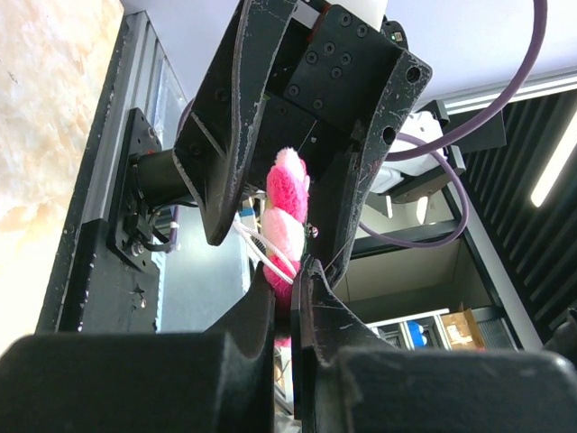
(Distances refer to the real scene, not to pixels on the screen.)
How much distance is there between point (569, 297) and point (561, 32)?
352.6cm

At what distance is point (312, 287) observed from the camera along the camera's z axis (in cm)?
11.4

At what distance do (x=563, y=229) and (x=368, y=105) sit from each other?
3793 mm

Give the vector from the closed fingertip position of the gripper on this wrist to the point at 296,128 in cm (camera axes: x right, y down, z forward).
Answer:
(0.3, -6.6, 5.7)

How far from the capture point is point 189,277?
1.803 ft

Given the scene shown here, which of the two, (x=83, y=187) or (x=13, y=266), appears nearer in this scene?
(x=13, y=266)

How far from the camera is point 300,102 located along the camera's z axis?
0.656ft

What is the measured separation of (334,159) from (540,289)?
432.1cm

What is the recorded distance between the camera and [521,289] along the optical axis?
12.885 ft

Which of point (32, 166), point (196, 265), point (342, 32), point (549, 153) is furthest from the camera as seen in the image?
point (549, 153)

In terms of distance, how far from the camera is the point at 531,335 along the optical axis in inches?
145.49

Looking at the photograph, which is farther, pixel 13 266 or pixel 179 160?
pixel 13 266

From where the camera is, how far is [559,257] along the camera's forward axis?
341.8 centimetres

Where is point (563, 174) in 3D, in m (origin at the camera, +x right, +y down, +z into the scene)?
(2.124, -0.324, 2.968)

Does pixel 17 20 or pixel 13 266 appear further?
pixel 17 20

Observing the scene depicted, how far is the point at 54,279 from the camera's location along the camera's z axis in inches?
11.38

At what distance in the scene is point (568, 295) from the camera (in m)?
3.411

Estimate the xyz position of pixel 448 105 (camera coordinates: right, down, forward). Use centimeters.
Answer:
(32.1, -22.1, 77.5)

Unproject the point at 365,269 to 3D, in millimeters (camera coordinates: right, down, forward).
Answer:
(842, 577, 4256)

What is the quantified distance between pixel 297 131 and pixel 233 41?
0.054 m

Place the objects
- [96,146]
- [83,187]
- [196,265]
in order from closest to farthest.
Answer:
[83,187], [96,146], [196,265]

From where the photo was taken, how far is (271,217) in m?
0.119

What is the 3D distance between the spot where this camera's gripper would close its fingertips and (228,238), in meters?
0.697

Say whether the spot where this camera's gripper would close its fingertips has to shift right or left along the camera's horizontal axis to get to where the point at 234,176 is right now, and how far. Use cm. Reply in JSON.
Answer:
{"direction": "left", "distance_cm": 2.1}

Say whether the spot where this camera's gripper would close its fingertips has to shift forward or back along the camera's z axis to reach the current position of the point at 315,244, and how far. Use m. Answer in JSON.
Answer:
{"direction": "forward", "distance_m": 0.027}

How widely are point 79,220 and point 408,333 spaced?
12.043 ft

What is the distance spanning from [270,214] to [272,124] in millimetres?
96
